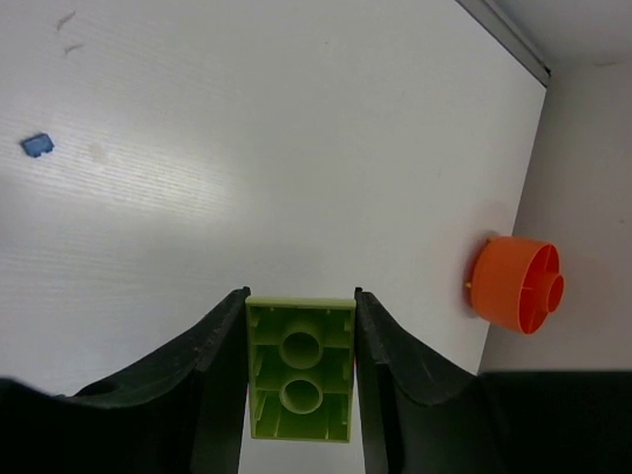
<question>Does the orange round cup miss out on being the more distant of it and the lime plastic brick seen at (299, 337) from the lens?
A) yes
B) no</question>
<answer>B</answer>
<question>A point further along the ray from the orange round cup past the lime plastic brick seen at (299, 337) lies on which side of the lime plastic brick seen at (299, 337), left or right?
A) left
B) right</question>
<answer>A</answer>
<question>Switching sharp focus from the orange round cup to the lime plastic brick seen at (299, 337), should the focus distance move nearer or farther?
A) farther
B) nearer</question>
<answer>B</answer>
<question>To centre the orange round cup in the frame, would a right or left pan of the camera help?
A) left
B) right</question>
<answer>B</answer>
